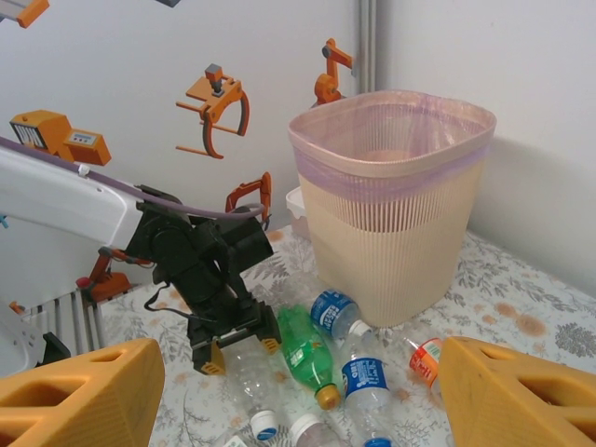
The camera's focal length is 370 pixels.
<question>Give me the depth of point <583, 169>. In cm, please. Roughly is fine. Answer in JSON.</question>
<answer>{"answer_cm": 59}</answer>
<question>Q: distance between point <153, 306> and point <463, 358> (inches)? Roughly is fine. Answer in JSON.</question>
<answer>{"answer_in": 27}</answer>
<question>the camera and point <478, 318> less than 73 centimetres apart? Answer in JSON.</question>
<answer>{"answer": true}</answer>
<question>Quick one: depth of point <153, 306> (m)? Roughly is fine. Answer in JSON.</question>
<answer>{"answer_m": 0.68}</answer>
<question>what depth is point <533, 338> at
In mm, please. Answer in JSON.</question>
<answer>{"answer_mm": 542}</answer>
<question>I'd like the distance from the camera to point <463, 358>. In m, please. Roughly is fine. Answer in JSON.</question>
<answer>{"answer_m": 0.08}</answer>
